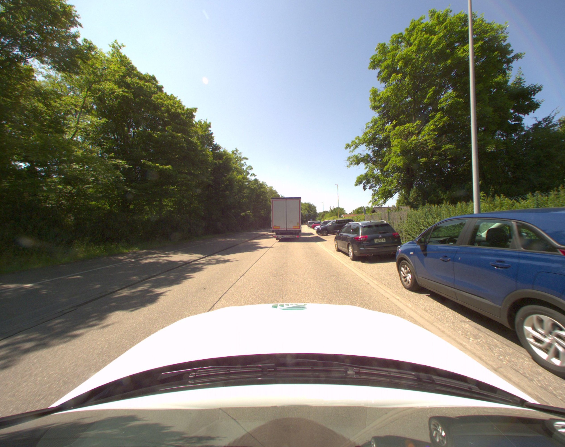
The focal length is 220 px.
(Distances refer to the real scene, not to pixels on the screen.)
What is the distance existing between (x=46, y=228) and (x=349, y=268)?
13786mm

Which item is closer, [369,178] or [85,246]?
[85,246]

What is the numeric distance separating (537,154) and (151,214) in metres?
27.6

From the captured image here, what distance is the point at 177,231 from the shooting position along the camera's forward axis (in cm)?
1860

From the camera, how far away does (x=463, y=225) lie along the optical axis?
127 inches

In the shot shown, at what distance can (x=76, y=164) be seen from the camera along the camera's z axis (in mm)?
9256

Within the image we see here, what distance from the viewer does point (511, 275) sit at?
7.74 feet

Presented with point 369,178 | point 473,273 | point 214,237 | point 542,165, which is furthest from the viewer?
point 214,237

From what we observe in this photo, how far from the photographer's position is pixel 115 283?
6.31m

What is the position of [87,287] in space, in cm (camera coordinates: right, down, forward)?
(-527, 170, 598)

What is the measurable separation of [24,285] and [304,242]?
14.6 metres

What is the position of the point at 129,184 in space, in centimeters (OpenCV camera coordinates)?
(-1082, -275, 1558)

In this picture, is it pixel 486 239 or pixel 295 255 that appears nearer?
pixel 486 239

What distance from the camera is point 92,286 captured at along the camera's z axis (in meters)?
6.01

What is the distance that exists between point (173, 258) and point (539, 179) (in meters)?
19.6

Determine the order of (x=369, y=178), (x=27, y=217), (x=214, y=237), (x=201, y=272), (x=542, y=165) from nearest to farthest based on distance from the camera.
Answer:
(x=201, y=272) < (x=27, y=217) < (x=542, y=165) < (x=369, y=178) < (x=214, y=237)

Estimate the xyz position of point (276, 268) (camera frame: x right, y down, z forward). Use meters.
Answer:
(-0.21, 1.50, 7.43)

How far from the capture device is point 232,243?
18641mm

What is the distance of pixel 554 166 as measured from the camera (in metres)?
11.3

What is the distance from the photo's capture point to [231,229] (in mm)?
33563

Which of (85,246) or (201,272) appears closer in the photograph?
(201,272)

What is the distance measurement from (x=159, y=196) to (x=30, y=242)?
259 inches

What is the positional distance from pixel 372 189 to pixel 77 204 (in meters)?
22.2
